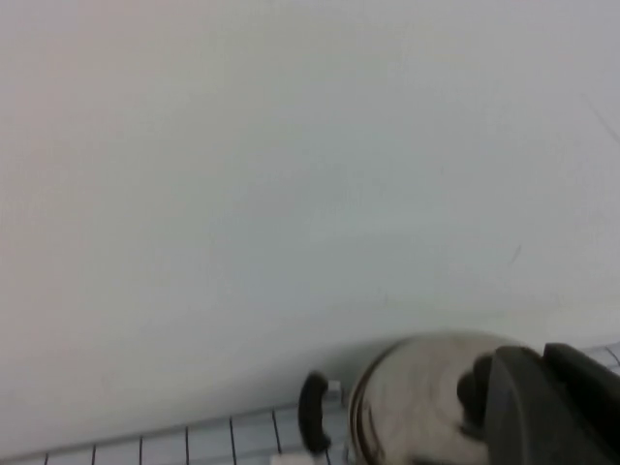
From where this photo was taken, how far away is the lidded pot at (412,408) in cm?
roughly 50.1 cm
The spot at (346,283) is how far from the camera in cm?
roughly 60.6 cm
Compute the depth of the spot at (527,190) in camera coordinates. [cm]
roughly 58.5 cm
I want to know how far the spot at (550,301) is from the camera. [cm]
roughly 69.4 cm
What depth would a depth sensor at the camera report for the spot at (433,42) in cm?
roughly 47.0 cm
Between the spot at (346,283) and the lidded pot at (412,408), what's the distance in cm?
roughly 15.3 cm
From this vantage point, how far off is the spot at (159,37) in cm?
roughly 42.1 cm
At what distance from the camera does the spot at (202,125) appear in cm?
roughly 46.7 cm
